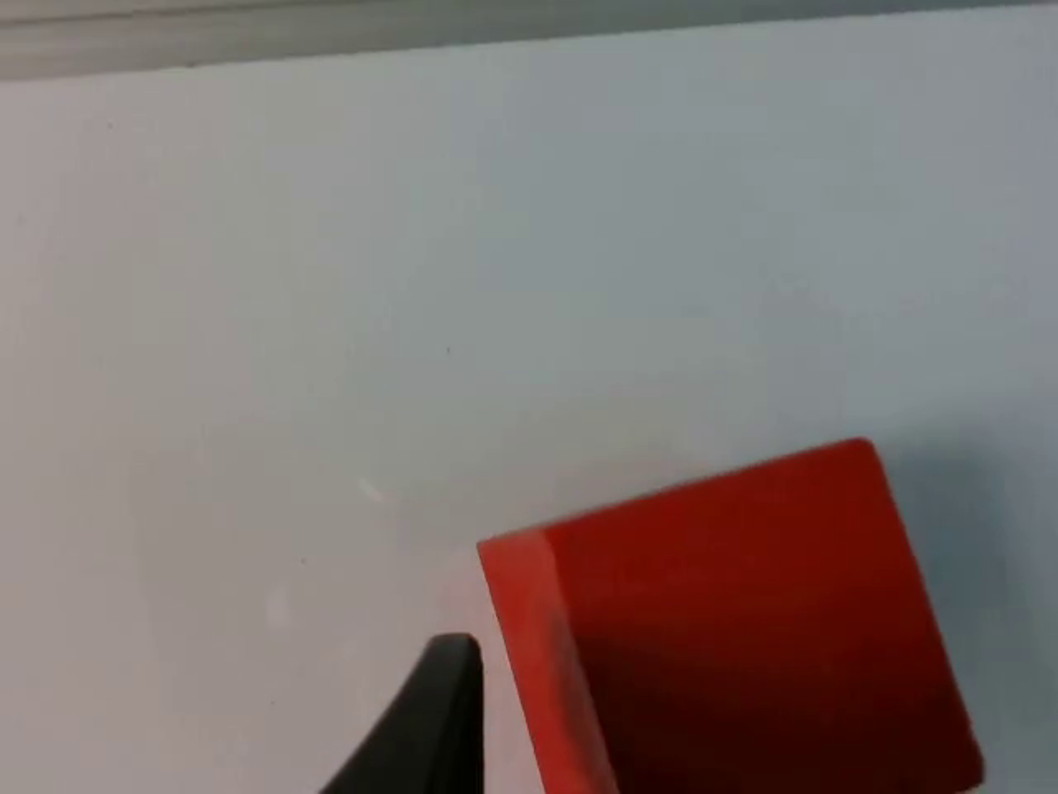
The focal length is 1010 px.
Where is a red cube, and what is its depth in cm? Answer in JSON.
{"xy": [726, 622], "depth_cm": 13.3}
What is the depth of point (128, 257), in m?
0.176
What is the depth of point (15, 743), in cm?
15.8
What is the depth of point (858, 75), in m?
0.218
